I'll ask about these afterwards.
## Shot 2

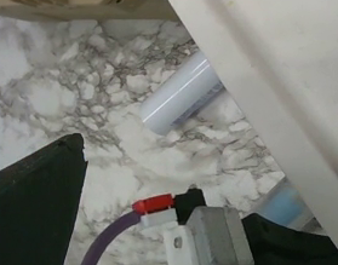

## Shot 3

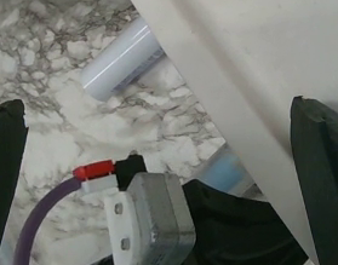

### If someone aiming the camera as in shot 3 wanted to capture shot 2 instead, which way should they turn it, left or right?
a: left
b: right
a

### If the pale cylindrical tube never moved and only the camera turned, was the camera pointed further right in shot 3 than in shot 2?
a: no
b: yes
b

